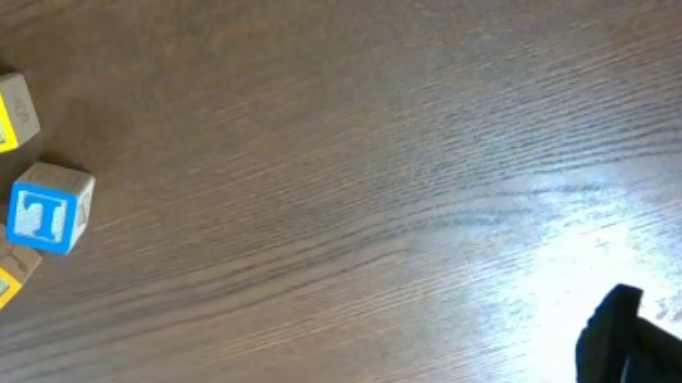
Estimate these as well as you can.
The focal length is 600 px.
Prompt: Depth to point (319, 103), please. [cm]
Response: 28.9 centimeters.

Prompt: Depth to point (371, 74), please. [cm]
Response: 28.8 centimeters.

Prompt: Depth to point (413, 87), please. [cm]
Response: 29.3 centimeters.

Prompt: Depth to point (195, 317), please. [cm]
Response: 32.0 centimeters.

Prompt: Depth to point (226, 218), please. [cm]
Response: 30.3 centimeters.

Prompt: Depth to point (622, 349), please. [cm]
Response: 9.2 centimeters.

